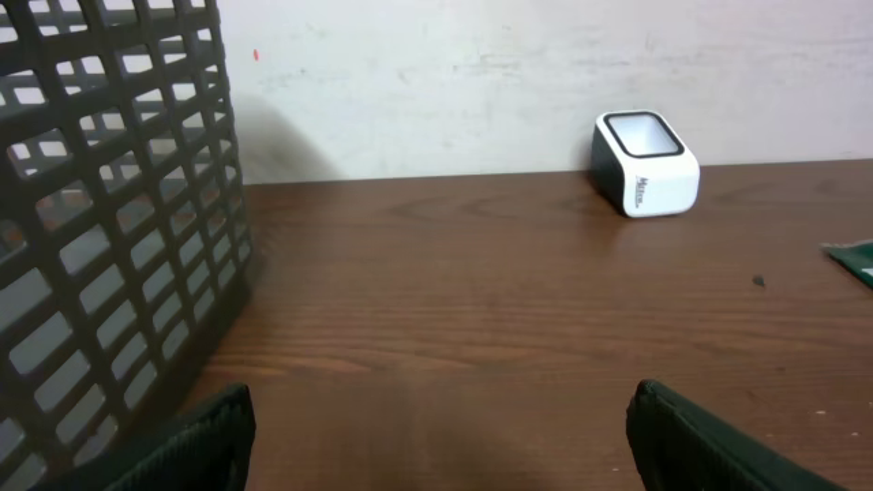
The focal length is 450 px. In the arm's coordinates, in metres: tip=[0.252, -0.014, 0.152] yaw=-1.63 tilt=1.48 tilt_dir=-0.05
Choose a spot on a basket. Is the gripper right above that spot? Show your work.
Basket: pixel (117, 217)
Spot straight below the gripper: below the image
Gap right in the image ≈ -0.164 m
Gap up in the image ≈ 0.134 m
Image right, in the arm's axes = (cos(yaw), sin(yaw)) = (cos(-1.63), sin(-1.63)) = (-0.059, -0.998)
Image up, in the arm's axes = (-sin(yaw), cos(yaw)) = (0.998, -0.059)
Move = gap right * image right + gap up * image up = -0.164 * (-0.059, -0.998) + 0.134 * (0.998, -0.059) = (0.143, 0.156) m
New position = tip + move = (0.252, -0.014) + (0.143, 0.156) = (0.395, 0.142) m
Distance to move = sqrt(0.143^2 + 0.156^2) = 0.212 m
Lined up (within 0.02 m)? 0.212 >= 0.02, so no
